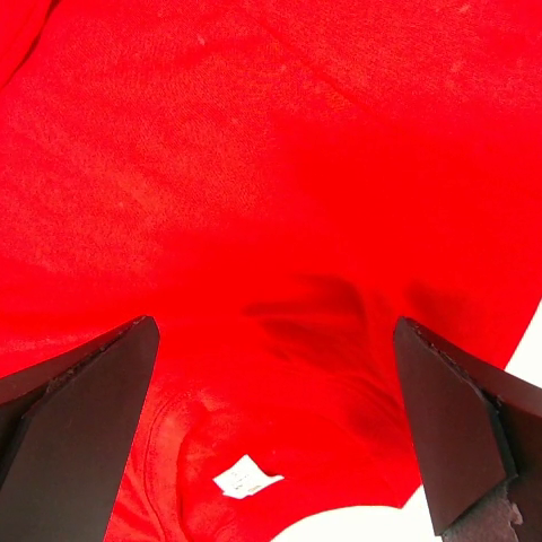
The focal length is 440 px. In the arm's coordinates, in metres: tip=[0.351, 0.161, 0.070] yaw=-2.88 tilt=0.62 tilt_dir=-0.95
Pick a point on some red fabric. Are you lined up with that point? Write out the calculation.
Red fabric: at (274, 177)
Going straight down, the gripper lands at: (310, 276)
Error right in the picture ≈ -0.016 m
Error up in the picture ≈ 0.045 m
Picture right, in the arm's axes = (cos(yaw), sin(yaw)) = (cos(-2.88), sin(-2.88)) = (-0.966, -0.259)
Picture up, in the arm's axes = (-sin(yaw), cos(yaw)) = (0.259, -0.966)
Move = error right × picture right + error up × picture up = -0.016 × (-0.966, -0.259) + 0.045 × (0.259, -0.966) = (0.027, -0.039) m
New position = tip + move = (0.351, 0.161) + (0.027, -0.039) = (0.378, 0.122) m
Distance to move = √(0.027² + (-0.039)²) = 0.047 m
Lined up (within 0.02 m)? 0.047 ≥ 0.02, so no
